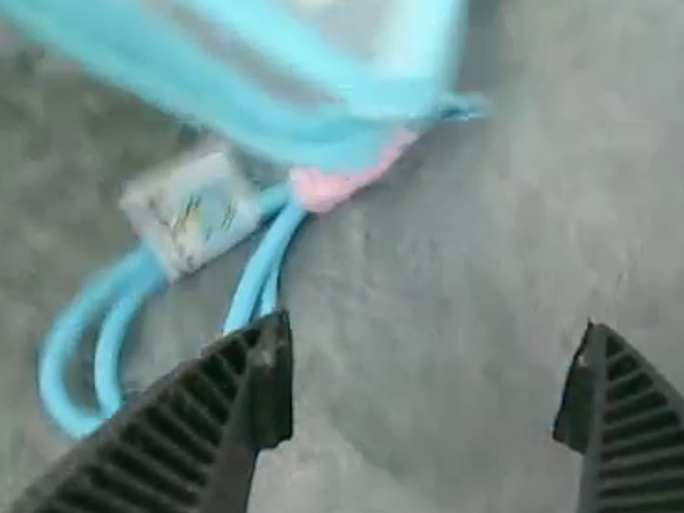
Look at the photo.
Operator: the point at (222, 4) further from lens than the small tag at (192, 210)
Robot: No
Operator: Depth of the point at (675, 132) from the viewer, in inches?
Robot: 10.1
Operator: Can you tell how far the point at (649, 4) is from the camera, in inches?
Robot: 10.4
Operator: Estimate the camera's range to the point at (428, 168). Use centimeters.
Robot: 24.4
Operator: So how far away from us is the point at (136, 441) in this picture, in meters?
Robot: 0.104
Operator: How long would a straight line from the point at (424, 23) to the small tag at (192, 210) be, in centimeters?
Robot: 8.3
